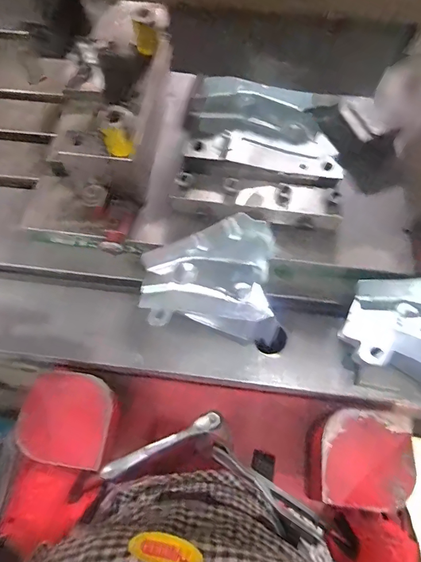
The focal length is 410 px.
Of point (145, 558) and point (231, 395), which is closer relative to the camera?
point (145, 558)

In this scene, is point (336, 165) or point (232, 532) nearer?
point (232, 532)

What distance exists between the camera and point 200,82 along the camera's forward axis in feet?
2.177

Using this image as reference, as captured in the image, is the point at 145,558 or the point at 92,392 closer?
the point at 145,558

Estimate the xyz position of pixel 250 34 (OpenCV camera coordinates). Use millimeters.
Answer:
(41, -250, 407)

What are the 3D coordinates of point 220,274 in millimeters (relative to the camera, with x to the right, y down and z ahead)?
(16, -11, 663)

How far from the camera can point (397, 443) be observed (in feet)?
1.750

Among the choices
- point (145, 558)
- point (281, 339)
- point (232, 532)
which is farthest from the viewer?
point (281, 339)

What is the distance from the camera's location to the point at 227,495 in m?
0.463

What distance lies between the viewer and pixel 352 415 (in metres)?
0.550

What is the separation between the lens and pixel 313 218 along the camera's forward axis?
2.068ft

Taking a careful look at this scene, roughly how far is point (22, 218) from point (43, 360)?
23.8cm

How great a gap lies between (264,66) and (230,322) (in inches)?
12.36

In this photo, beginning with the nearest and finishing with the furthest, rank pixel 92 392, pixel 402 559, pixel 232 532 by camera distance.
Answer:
pixel 232 532
pixel 402 559
pixel 92 392

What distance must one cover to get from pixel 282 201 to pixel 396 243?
19.9cm

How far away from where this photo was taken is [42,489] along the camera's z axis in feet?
1.633

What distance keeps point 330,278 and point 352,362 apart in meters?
0.128

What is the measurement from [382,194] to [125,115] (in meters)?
0.428

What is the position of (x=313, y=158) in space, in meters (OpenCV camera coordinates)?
(0.158, -0.187, 0.618)

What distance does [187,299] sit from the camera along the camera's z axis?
581 millimetres

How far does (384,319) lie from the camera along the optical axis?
1.838 ft

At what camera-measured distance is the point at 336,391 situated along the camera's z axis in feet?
1.916

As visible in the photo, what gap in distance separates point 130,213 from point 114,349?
0.212m
